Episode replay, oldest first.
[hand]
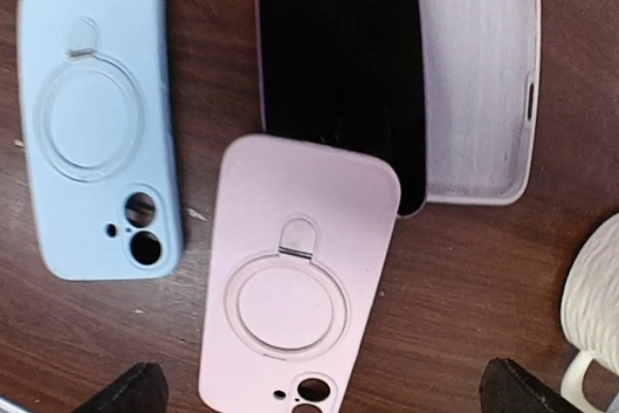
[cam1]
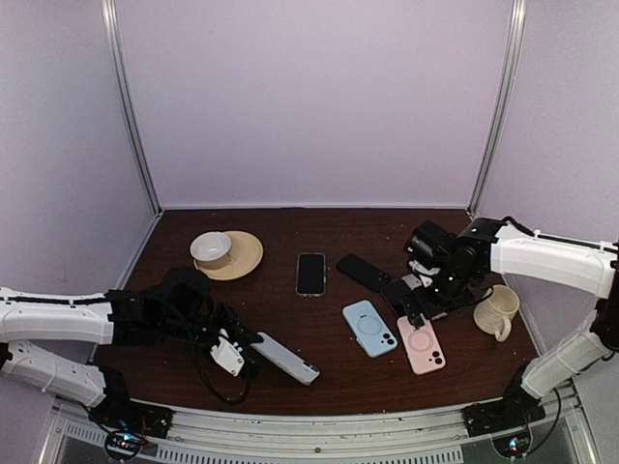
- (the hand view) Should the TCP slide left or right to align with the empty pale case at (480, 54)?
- right
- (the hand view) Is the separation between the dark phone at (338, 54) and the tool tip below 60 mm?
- no
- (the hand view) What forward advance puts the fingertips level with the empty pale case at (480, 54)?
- around 124 mm
